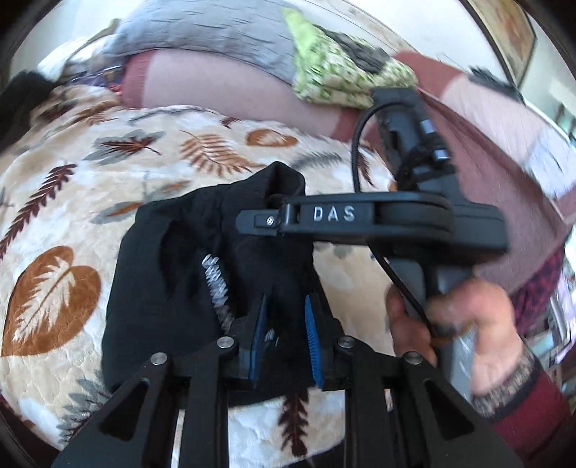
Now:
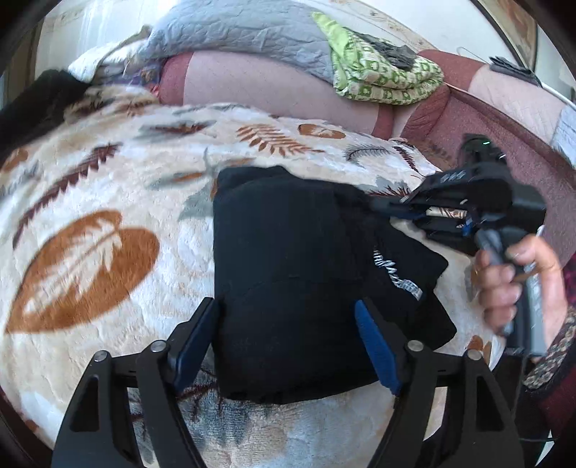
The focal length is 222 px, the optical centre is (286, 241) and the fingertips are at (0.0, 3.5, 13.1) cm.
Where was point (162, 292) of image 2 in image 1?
[104, 325]
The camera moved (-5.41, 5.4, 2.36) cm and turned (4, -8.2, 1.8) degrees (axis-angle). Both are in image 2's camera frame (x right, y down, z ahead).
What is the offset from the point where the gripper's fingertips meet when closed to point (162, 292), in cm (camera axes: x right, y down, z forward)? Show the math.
Match in image 1: (104, 325)
Lens distortion: too large to triangulate
Estimated depth ≈ 12.3 cm
Right of the camera ≈ -7.9 cm
Down from the camera ≈ 3.3 cm
Offset = (right, down, depth) - fingertips = (-7.9, 3.3, 12.3) - (0.0, 3.5, 13.1) = (-7.9, -0.2, -0.8) cm
Between the fingers? no
